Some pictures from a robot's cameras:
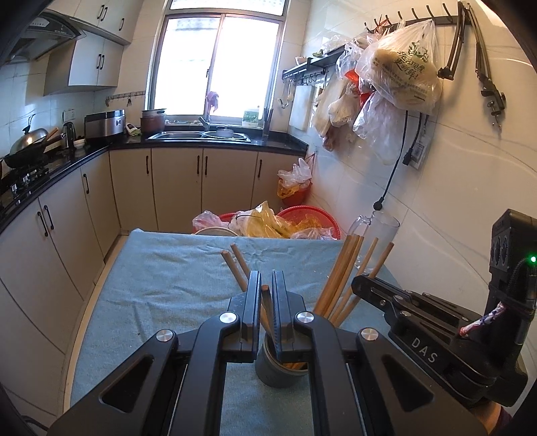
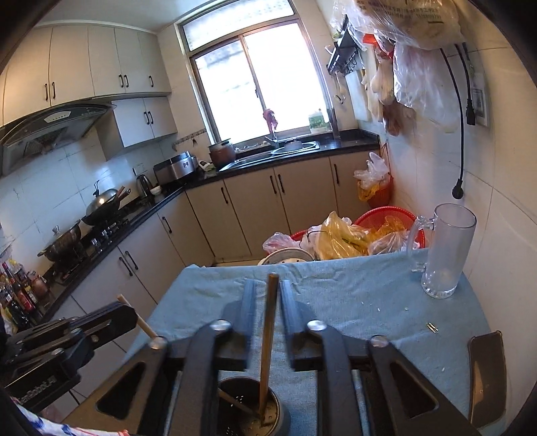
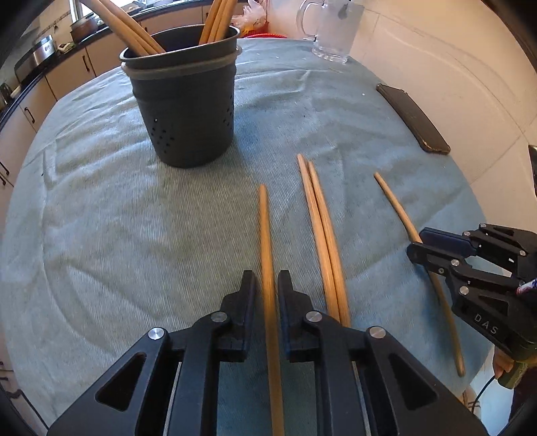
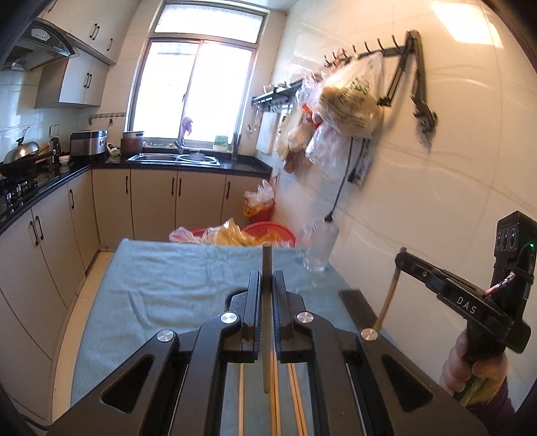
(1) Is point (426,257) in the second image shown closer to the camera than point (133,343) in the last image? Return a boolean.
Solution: False
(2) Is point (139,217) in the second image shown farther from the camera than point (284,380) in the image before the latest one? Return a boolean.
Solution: True
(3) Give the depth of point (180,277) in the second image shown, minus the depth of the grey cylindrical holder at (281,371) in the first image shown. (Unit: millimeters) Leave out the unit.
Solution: 350
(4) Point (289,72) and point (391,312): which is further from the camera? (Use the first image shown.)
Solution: point (289,72)
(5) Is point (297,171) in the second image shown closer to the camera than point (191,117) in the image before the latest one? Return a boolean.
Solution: False
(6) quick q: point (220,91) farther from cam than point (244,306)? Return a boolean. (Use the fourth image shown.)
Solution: True
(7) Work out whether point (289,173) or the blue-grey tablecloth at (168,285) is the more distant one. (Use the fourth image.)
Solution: point (289,173)
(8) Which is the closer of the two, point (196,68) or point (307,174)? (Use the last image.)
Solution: point (307,174)
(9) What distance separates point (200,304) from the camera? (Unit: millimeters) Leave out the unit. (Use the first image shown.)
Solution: 342
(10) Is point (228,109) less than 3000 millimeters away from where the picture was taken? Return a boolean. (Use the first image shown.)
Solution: True
